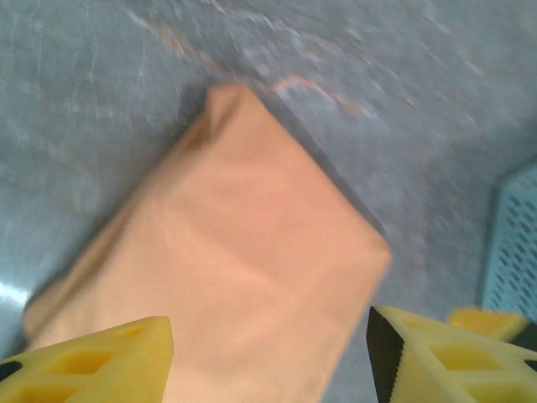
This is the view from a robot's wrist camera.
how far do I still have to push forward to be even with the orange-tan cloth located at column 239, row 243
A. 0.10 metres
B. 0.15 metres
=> A.
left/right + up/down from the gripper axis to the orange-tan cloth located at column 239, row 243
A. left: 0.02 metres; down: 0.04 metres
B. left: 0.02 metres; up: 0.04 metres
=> A.
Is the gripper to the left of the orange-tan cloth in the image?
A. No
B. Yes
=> A.
